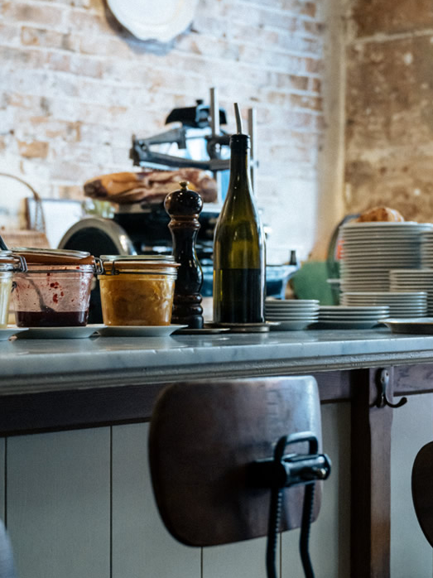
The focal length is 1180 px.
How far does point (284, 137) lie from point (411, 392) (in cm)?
299

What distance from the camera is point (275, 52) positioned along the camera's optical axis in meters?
4.84

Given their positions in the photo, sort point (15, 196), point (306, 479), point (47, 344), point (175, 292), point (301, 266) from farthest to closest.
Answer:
1. point (301, 266)
2. point (15, 196)
3. point (175, 292)
4. point (47, 344)
5. point (306, 479)

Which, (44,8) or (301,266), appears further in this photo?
(301,266)

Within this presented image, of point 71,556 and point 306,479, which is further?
point 71,556

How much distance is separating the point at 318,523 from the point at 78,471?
50 centimetres

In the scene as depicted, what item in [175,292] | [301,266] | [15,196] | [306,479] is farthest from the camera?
[301,266]

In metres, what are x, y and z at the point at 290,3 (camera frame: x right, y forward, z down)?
(0.31, 4.92, -1.18)

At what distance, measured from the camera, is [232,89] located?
4623 millimetres

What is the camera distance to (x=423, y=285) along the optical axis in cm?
267

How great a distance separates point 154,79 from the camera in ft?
14.2

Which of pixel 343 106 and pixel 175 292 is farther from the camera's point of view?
pixel 343 106

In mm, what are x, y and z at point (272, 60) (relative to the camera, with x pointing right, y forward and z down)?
(230, 4832, -927)

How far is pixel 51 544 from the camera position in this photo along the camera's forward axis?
1486 millimetres

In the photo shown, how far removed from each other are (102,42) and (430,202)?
1.53 meters

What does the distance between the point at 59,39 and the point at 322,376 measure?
248 centimetres

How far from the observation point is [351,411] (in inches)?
75.3

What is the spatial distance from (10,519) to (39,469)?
0.07m

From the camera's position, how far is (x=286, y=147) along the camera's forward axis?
193 inches

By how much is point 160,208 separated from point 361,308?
1244 mm

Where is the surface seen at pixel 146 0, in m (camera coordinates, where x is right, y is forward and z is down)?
(-0.25, 4.30, -1.04)

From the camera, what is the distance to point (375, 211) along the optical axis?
2897 millimetres

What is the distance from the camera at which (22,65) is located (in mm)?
3894
